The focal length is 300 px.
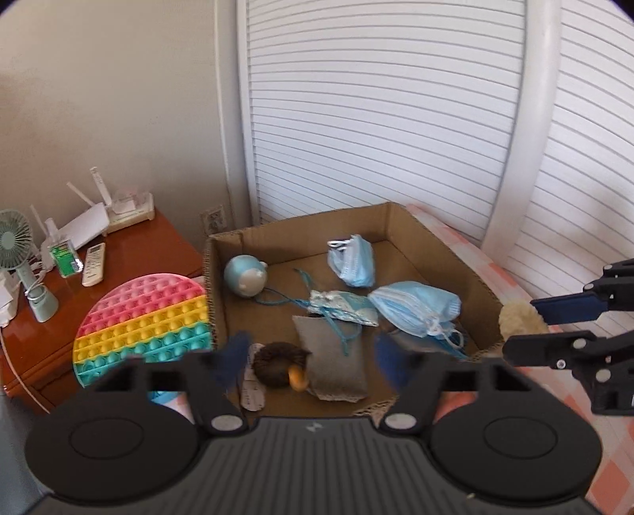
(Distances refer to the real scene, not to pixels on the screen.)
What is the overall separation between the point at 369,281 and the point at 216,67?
2.499ft

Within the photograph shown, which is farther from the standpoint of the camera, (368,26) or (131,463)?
(368,26)

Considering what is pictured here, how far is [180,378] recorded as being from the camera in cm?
8.0

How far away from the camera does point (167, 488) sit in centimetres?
3.8

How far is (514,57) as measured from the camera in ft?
0.876

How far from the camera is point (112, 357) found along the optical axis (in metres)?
0.263

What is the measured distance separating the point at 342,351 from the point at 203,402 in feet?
0.655

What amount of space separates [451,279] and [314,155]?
0.492 meters

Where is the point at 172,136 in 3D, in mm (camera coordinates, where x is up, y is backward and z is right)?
(367, -708, -397)

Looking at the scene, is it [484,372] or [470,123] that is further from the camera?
[470,123]

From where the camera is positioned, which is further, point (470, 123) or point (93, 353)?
point (470, 123)

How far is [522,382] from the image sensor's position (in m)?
0.066

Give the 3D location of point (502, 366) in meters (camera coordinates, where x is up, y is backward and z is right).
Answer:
(-0.032, -0.077, 0.061)

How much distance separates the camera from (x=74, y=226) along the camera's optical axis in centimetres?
53.2

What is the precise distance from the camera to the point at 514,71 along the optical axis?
0.280 metres

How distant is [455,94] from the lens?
37.4 centimetres

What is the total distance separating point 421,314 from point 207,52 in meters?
0.849
